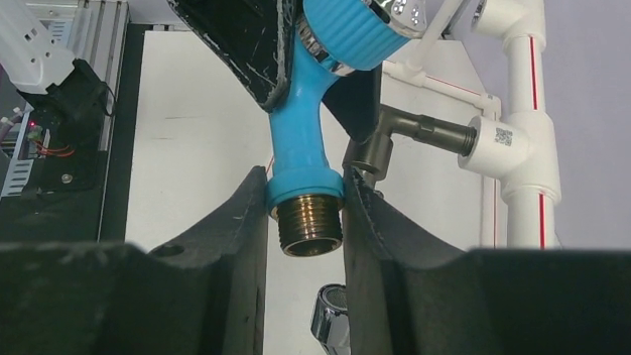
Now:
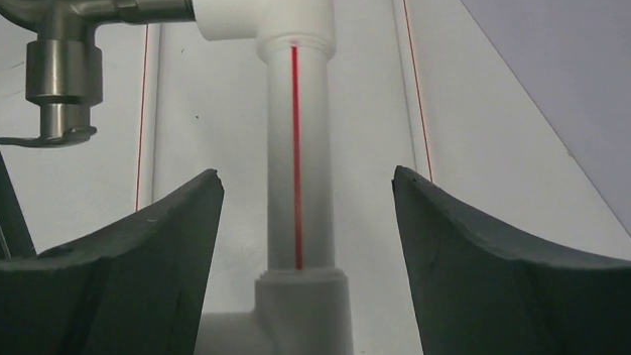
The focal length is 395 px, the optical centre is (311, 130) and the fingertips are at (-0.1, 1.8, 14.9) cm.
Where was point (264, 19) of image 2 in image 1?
[520, 170]
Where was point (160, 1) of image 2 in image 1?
[448, 135]
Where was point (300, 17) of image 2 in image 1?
[548, 178]
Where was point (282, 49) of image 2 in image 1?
[533, 193]
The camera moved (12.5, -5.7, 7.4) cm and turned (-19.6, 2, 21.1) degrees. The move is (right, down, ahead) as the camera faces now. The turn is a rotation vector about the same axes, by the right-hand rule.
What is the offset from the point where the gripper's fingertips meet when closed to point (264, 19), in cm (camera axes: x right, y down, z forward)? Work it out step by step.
In image 1: (520, 170)
Lens distortion: small
Corrected for the turn = (520, 170) rotated by (19.6, -2, -21.1) degrees = (489, -44)
Parallax in x = 489 - 264 = 225 px
Pixels from centre = 489 - 311 = 178 px
Depth = (focal length · move right - pixels from centre · move ahead) / parallax = (395 · 12.5 - 178 · 7.4) / 225 = (4937.5 - 1317.2) / 225 = 3620.3 / 225 = 16.1 cm
Right of the camera = (x - centre x) · depth / focal length = (264 - 311) · 16.1 / 395 = -1.9 cm
Down from the camera = (y - centre y) · depth / focal length = (19 - 130) · 16.1 / 395 = -4.5 cm
Offset = (right, down, depth) - fingertips = (-1.9, -4.5, 16.1) - (-0.1, 1.8, 14.9) = (-1.8, -6.3, 1.2) cm
Between the fingers? no
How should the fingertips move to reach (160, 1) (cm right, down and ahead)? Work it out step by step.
In image 1: (448, 135)
Lens distortion: small
Corrected for the turn = (448, 135) rotated by (19.6, -2, -21.1) degrees = (409, -53)
Parallax in x = 409 - 160 = 249 px
Pixels from centre = 409 - 311 = 98 px
Depth = (focal length · move right - pixels from centre · move ahead) / parallax = (395 · 12.5 - 98 · 7.4) / 249 = (4937.5 - 725.2) / 249 = 4212.3 / 249 = 16.9 cm
Right of the camera = (x - centre x) · depth / focal length = (160 - 311) · 16.9 / 395 = -6.5 cm
Down from the camera = (y - centre y) · depth / focal length = (1 - 130) · 16.9 / 395 = -5.5 cm
Offset = (right, down, depth) - fingertips = (-6.5, -5.5, 16.9) - (-0.1, 1.8, 14.9) = (-6.4, -7.3, 2.0) cm
Between the fingers? no
